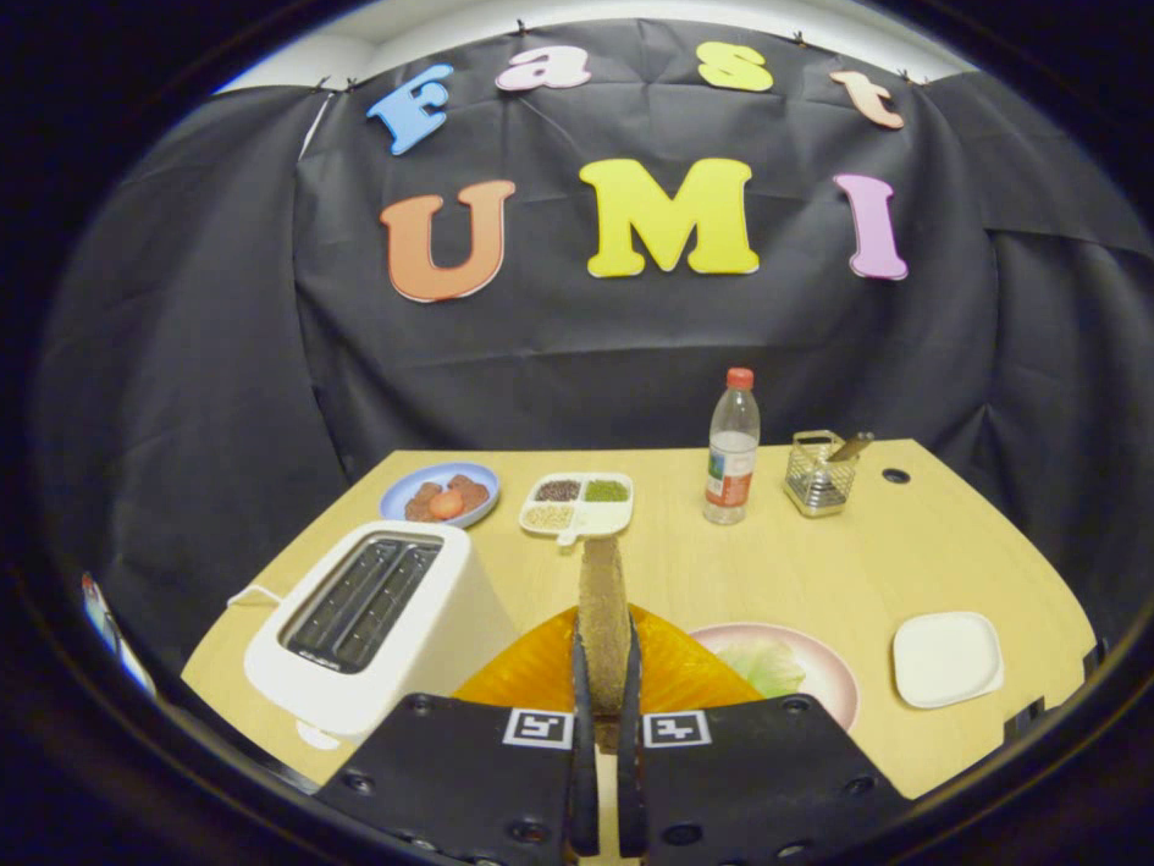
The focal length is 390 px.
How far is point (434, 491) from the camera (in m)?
0.599
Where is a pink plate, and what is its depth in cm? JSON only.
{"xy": [831, 687], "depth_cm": 23.2}
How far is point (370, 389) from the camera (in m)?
0.826
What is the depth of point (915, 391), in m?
0.770
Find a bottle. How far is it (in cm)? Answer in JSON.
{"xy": [738, 422], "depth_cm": 46.5}
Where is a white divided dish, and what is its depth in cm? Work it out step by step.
Pixel: (596, 519)
Endpoints: (520, 509), (631, 509)
Size in the image = 631 - 520 = 111 px
True size ≈ 16.1 cm
Depth = focal length * true size / size in the image = 390 * 16.1 / 111 = 56.6 cm
